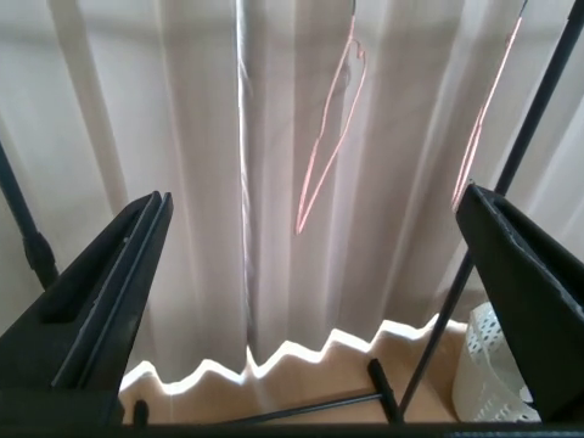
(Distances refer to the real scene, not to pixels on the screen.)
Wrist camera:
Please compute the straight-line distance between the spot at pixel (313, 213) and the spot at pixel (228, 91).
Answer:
approx. 37.4 cm
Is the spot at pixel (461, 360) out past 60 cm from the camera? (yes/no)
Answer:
yes
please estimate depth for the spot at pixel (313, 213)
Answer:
approx. 97.3 cm
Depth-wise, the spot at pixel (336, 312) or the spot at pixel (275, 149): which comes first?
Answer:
the spot at pixel (275, 149)
